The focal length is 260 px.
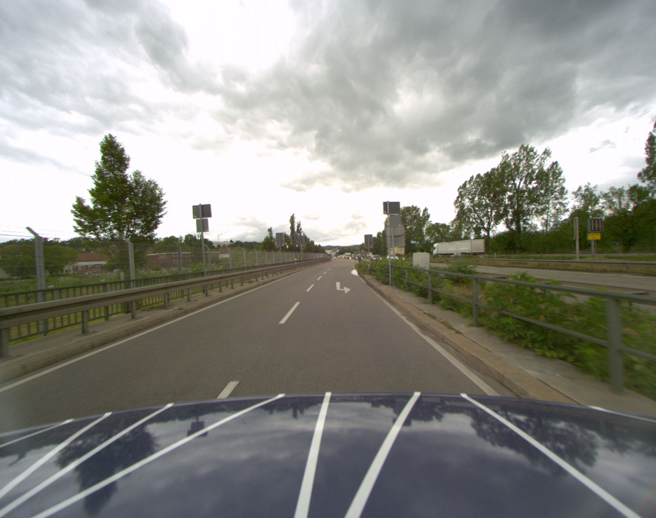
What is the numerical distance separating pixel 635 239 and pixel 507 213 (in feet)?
66.8

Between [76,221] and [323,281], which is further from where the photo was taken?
[323,281]

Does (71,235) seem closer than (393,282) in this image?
Yes

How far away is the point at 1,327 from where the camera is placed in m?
4.11

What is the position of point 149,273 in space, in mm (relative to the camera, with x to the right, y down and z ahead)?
(-5954, 502, 8778)

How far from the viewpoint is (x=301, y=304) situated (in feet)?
32.0

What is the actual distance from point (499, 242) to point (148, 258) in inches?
2876

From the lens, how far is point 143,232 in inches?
347

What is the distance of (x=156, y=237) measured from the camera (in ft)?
31.0

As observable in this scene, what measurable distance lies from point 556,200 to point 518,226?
8.12 meters

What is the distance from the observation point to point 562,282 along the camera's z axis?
45.3 feet

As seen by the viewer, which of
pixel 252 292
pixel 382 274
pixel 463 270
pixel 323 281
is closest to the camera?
pixel 463 270

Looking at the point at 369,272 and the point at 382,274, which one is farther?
the point at 369,272

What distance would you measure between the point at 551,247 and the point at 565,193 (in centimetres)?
1285

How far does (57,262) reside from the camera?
594cm

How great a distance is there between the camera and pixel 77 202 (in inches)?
328

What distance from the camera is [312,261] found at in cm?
4395

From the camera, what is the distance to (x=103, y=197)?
8429mm

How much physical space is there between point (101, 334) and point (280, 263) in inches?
842

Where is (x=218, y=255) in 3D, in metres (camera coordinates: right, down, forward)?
(-5.86, -0.18, 14.05)

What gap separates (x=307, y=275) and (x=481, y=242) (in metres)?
36.3

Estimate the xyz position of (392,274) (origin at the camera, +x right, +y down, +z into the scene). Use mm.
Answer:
(3026, 733, 12420)

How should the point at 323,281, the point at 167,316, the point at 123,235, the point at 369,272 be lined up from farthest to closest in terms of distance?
the point at 369,272
the point at 323,281
the point at 123,235
the point at 167,316
